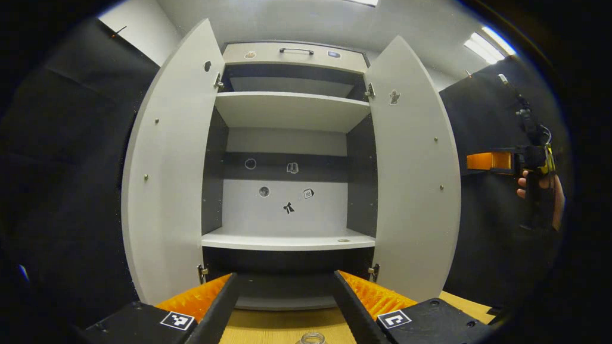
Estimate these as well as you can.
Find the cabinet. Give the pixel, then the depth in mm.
(288,170), 706 mm
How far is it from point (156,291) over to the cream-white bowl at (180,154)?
Not in the image
